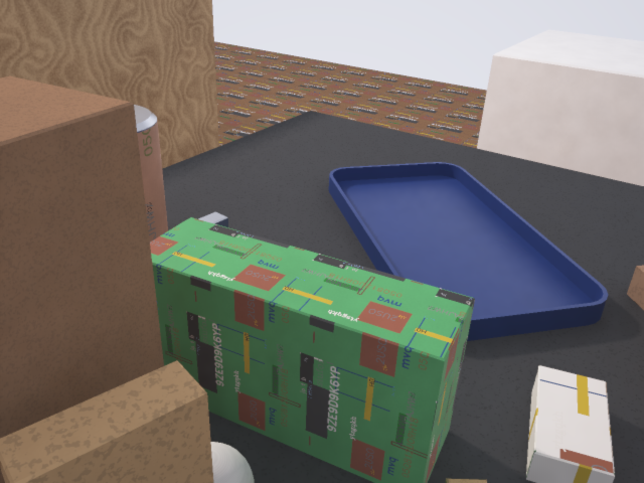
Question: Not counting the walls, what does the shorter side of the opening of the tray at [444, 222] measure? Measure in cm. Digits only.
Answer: 14.0

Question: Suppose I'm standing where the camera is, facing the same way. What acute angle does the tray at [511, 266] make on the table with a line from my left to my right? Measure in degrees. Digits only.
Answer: 76

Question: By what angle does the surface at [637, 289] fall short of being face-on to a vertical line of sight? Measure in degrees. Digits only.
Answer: 90

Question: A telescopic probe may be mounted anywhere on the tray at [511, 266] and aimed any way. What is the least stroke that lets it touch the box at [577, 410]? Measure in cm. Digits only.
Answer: 5.1

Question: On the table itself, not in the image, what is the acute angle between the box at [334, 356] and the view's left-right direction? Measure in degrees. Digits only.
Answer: 27

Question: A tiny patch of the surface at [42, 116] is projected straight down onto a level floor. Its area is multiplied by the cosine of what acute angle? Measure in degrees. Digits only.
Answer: 0

